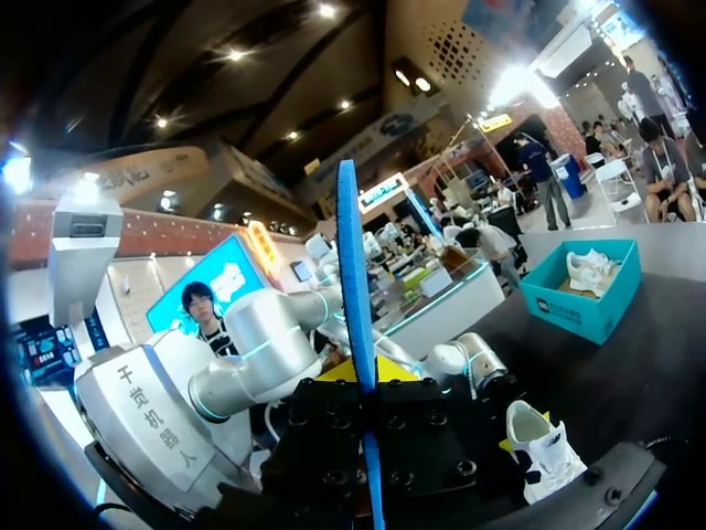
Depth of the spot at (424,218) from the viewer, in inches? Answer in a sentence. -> The spot at (424,218) sits 110.3 in from the camera.
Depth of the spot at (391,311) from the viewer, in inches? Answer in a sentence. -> The spot at (391,311) sits 69.1 in from the camera.
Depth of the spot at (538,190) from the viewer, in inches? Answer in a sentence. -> The spot at (538,190) sits 106.8 in from the camera.
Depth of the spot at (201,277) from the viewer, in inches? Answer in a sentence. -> The spot at (201,277) sits 49.3 in from the camera.
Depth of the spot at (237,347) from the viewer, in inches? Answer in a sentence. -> The spot at (237,347) sits 13.2 in from the camera.
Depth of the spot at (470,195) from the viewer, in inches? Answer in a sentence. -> The spot at (470,195) sits 226.9 in from the camera.
